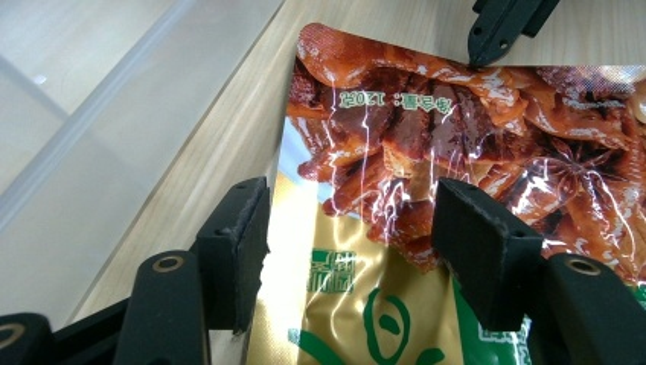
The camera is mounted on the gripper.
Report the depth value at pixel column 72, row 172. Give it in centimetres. 11.4 centimetres
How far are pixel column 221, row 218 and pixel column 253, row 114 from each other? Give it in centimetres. 7.1 centimetres
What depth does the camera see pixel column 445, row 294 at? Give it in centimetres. 8.7 centimetres
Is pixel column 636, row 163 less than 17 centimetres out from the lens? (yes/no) yes
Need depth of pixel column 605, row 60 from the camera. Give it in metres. 0.169 metres
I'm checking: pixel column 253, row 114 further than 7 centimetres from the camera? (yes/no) yes
